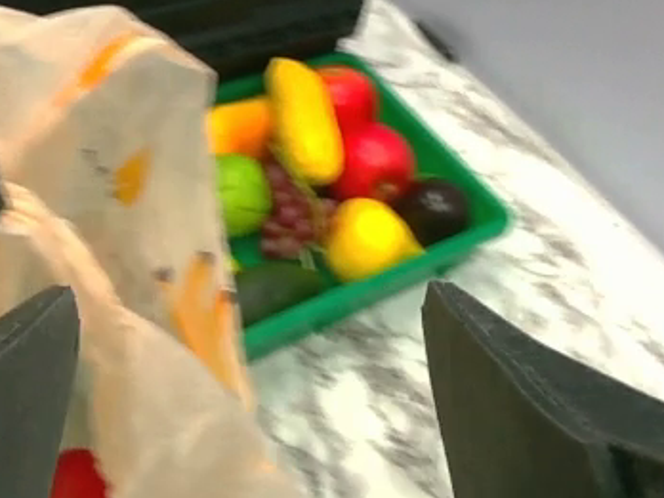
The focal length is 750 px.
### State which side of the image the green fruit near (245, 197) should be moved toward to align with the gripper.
right

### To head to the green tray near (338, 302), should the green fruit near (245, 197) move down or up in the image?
down

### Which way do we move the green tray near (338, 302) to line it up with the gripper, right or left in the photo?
left

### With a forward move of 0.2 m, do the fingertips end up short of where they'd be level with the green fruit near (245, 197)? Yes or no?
yes

